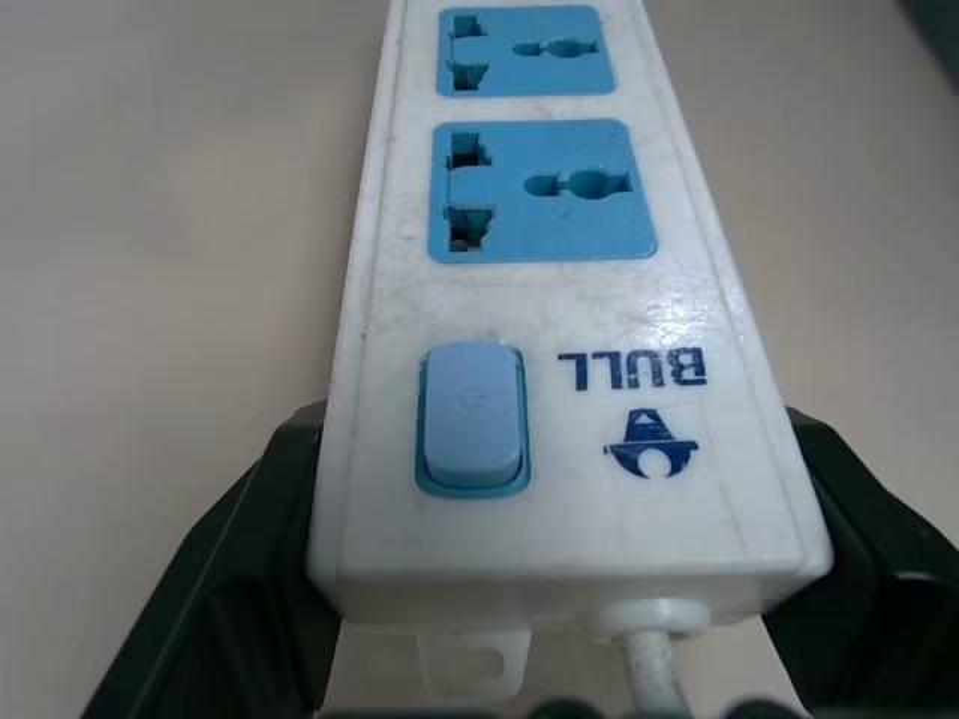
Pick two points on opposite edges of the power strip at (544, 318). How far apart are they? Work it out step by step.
True size ~ 6.0 cm
Endpoints: (329, 393), (730, 255)
Apparent size = sqrt((730 - 329)**2 + (393 - 255)**2) = 424 px
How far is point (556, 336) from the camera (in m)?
0.08
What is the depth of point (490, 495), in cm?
6.7
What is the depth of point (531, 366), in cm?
7.6
